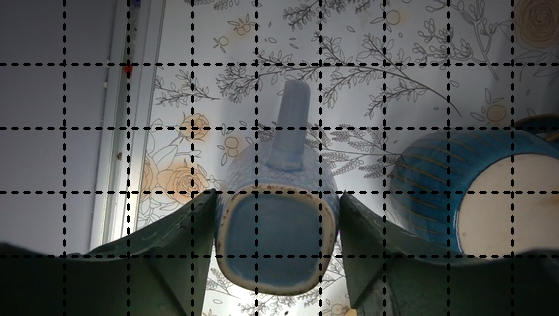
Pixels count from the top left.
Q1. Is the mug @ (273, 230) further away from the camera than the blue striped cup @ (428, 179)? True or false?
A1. False.

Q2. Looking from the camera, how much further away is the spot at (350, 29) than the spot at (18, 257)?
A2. 13.8 centimetres.

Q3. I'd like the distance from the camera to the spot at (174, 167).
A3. 18.8 centimetres.

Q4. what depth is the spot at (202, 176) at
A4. 18.9 centimetres.

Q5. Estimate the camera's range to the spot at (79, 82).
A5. 18.3 centimetres.

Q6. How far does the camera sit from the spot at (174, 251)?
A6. 8.7 centimetres.

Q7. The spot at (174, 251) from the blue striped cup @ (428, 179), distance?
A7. 12.4 centimetres.

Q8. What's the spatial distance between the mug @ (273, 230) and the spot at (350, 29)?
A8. 13.9 centimetres.

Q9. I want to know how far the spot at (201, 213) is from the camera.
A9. 11.5 centimetres.

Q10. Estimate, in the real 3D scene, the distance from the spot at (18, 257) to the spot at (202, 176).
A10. 15.0 centimetres.

